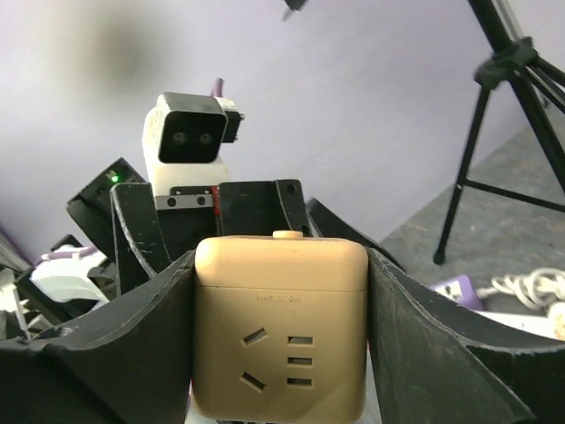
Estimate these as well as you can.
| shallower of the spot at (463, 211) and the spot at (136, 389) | the spot at (136, 389) |
